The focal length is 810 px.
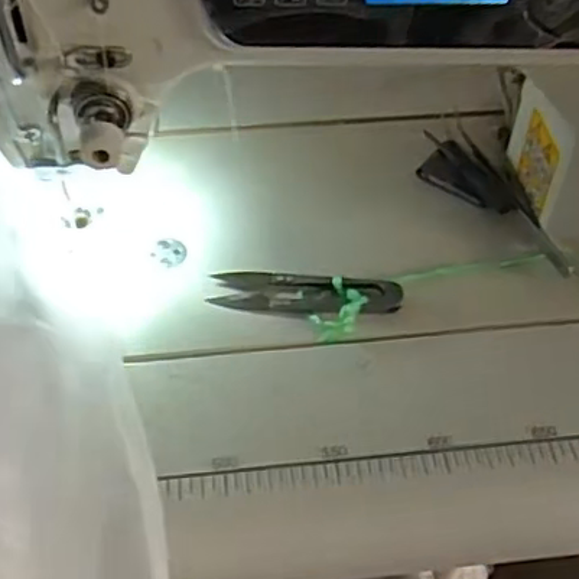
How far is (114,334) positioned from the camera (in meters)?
0.403

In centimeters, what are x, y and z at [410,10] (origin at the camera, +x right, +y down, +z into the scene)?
(4.7, -10.9, 31.6)

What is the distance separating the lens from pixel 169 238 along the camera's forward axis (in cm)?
45.8

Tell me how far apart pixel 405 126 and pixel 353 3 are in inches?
7.98

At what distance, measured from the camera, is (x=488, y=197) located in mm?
472

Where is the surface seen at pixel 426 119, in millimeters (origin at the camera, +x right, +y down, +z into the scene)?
(86, -107, 507)

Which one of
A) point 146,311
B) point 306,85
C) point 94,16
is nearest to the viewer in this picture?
point 94,16

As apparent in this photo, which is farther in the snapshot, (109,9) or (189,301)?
(189,301)

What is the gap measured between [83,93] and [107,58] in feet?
0.060

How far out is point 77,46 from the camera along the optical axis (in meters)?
0.323

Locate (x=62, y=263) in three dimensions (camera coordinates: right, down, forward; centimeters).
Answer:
(-11.9, -1.4, 42.8)

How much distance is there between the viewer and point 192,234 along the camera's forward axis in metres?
0.462

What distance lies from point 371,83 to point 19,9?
298 mm

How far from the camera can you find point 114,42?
0.323m

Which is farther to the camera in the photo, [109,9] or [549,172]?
[549,172]

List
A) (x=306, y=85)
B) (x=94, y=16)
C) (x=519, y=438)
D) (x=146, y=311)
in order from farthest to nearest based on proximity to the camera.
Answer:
(x=306, y=85) → (x=146, y=311) → (x=519, y=438) → (x=94, y=16)

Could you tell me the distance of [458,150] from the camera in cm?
49.1

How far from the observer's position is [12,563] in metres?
0.208

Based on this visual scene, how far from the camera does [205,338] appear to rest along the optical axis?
1.348ft

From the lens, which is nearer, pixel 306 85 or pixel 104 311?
pixel 104 311

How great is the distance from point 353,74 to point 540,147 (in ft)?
0.575

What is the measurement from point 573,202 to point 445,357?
0.351ft

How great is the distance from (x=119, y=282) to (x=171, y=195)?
7.6 centimetres
